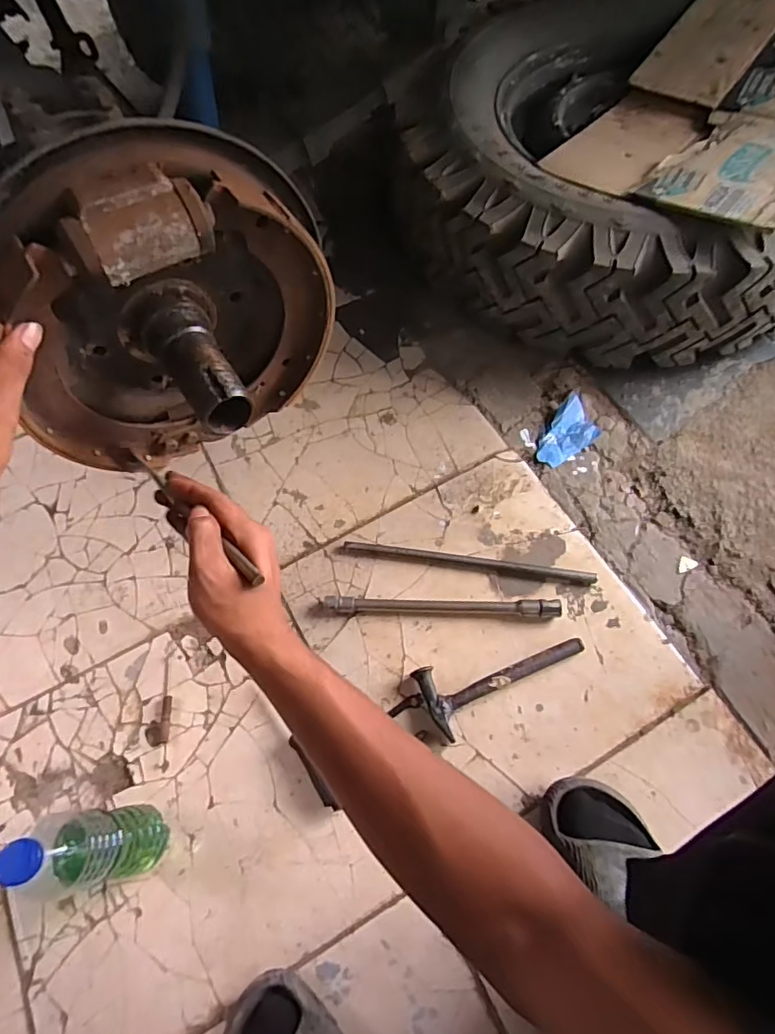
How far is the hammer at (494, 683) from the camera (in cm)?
66.0
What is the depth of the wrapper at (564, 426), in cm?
82.6
